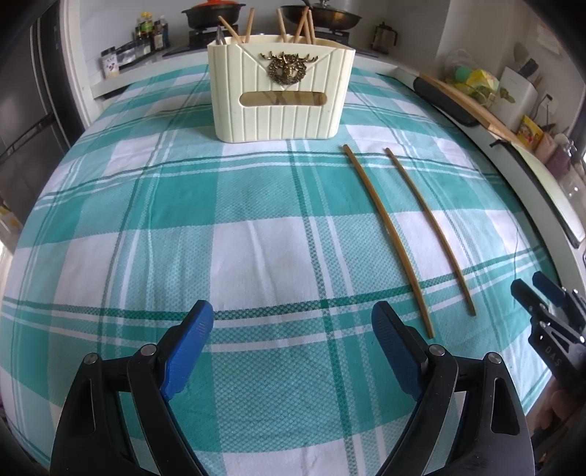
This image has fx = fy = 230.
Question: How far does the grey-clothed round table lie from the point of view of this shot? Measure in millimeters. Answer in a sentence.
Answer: The camera can't see the grey-clothed round table from here.

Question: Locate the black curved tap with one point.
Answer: I can't find the black curved tap in this picture.

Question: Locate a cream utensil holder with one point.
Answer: (280, 95)

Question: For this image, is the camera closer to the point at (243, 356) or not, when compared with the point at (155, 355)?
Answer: no

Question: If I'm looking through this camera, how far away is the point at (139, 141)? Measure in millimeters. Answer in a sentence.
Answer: The camera is separated from the point at (139, 141) by 254mm.

